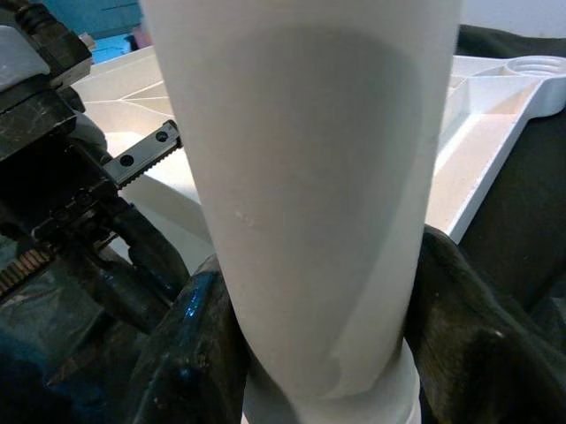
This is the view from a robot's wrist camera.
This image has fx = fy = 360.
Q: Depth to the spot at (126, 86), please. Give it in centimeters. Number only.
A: 40.0
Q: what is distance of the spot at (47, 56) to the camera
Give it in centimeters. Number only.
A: 11.9
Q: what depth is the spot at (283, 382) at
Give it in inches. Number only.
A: 2.6
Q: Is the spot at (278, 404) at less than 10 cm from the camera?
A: Yes
